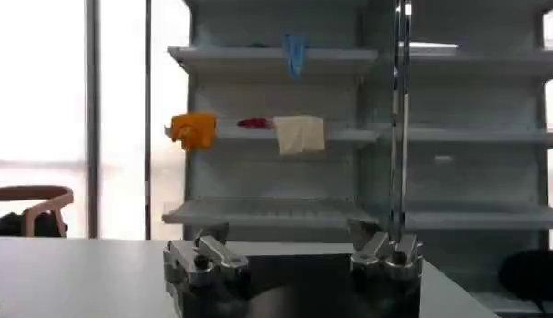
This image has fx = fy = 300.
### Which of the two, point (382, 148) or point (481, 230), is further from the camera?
point (481, 230)

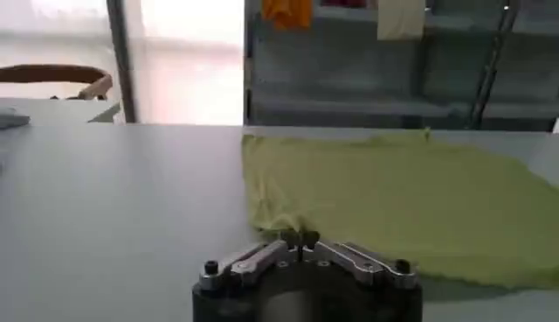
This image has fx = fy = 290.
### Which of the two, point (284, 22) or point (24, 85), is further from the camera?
point (24, 85)

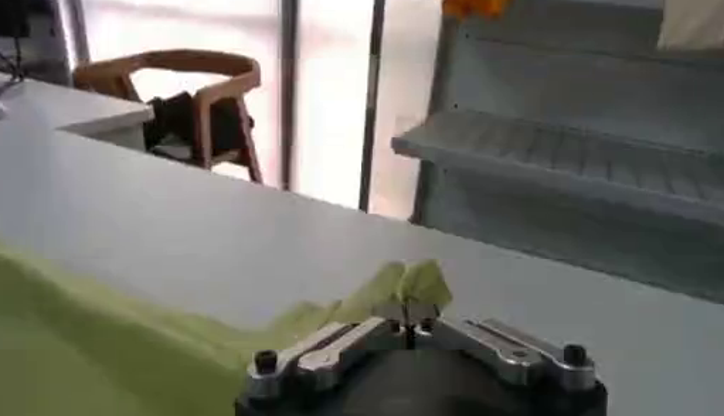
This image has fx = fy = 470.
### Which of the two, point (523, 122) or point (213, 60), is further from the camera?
point (213, 60)

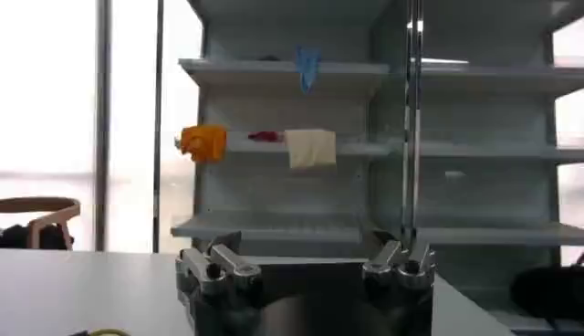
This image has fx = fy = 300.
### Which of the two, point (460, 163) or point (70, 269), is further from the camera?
point (460, 163)

